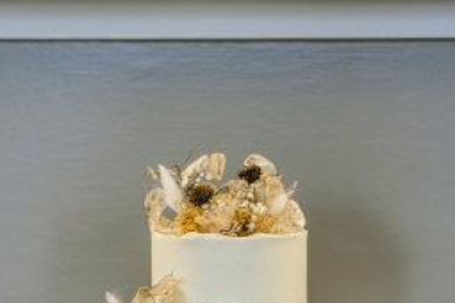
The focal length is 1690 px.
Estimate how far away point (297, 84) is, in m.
2.046
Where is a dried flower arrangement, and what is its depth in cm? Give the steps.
Pixel: (222, 200)
Endpoints: (147, 196), (298, 205)
Size in the image = sqrt((298 - 147)^2 + (205 - 196)^2) = 151 px
Physical size ≈ 16.1 cm
Distance = focal length * physical size / size in the image = 1690 * 16.1 / 151 = 180.2 cm
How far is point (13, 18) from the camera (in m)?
1.986
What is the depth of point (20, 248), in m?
2.084
